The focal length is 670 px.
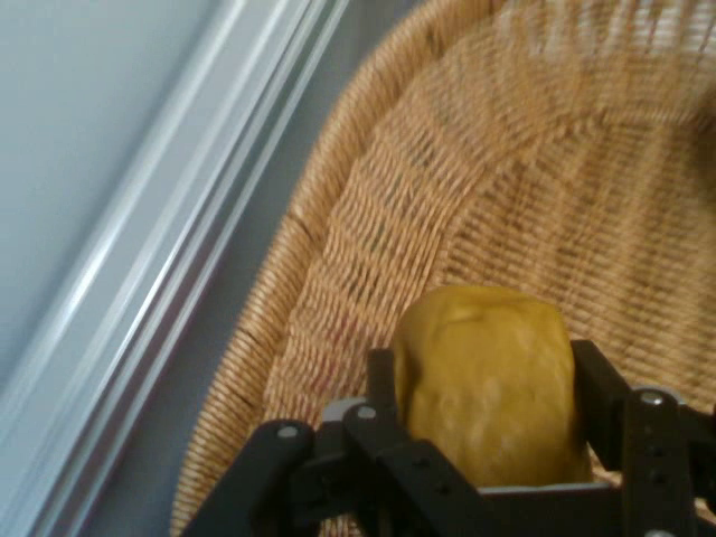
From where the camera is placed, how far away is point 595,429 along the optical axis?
15.3 cm

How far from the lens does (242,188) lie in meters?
0.376

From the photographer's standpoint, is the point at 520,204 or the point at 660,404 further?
the point at 520,204

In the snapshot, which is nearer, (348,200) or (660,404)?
(660,404)

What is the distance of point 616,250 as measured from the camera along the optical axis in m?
0.290

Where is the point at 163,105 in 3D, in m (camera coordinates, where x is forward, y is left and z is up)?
(0.388, 0.111, 0.092)

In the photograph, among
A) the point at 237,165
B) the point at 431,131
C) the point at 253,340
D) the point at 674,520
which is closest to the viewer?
the point at 674,520

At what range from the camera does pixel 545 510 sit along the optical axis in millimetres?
108

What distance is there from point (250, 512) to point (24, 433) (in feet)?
0.945

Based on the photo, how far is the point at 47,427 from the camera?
347 mm

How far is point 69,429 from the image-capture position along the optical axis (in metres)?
0.346

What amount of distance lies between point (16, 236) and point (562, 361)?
1.017 ft

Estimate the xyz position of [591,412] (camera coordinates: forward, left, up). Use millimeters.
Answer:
(155, -53, -33)

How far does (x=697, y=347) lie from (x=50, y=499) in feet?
1.011

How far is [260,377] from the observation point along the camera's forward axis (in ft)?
0.836

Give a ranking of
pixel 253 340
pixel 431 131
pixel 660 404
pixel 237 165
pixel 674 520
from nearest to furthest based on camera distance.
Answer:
pixel 674 520 < pixel 660 404 < pixel 253 340 < pixel 431 131 < pixel 237 165

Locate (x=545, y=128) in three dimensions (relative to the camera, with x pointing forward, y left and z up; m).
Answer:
(0.313, -0.086, 0.064)

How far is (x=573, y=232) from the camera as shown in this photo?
29.6cm

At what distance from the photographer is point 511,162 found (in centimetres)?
31.1

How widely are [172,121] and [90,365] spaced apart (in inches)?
5.54

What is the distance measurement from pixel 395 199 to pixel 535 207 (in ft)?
0.205

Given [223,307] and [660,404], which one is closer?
[660,404]
